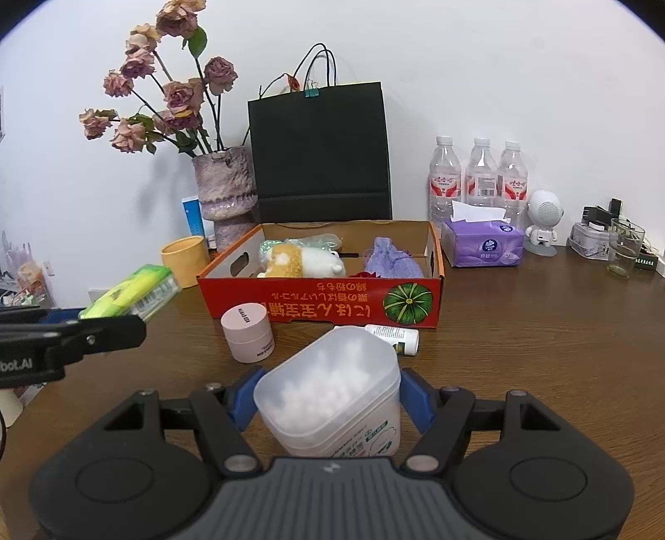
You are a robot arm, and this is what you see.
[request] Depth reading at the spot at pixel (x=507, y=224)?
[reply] From where the picture was taken, the spot at pixel (x=507, y=224) is about 487 mm away.
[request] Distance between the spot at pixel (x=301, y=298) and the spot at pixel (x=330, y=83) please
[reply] Going straight from the spot at pixel (x=301, y=298) to the spot at pixel (x=330, y=83) covers 475 mm.
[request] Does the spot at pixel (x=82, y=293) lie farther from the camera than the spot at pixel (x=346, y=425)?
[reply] Yes.
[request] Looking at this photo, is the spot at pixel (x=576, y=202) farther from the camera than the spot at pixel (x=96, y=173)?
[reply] No.
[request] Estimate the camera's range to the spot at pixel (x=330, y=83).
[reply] The spot at pixel (x=330, y=83) is at a depth of 532 mm.
